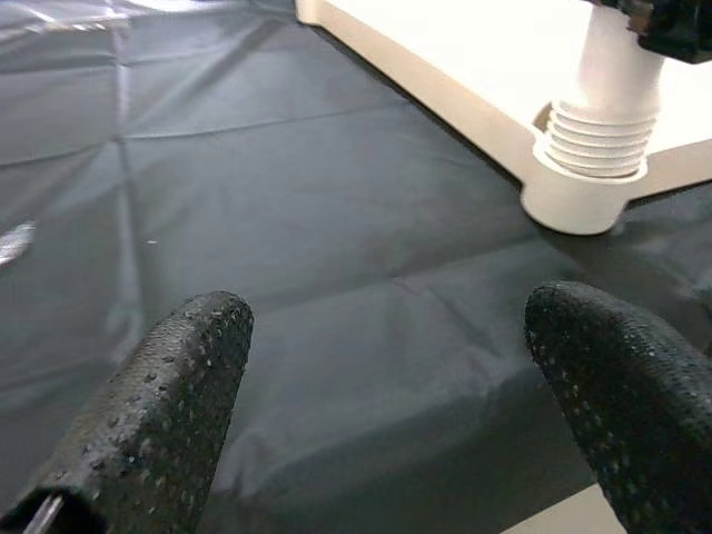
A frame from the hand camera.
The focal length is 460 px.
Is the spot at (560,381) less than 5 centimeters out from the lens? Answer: No.
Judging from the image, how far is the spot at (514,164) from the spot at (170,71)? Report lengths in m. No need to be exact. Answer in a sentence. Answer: The 3D distance between the spot at (514,164) and the spot at (170,71) comes to 0.32 meters.
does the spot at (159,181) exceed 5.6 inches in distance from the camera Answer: Yes.
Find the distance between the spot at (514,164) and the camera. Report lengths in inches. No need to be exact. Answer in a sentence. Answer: In camera coordinates, the spot at (514,164) has a depth of 11 inches.
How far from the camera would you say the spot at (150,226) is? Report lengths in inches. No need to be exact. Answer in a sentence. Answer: The spot at (150,226) lies at roughly 10 inches from the camera.
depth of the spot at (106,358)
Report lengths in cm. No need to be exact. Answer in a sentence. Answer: Relative to the camera, the spot at (106,358) sits at a depth of 19 centimeters.
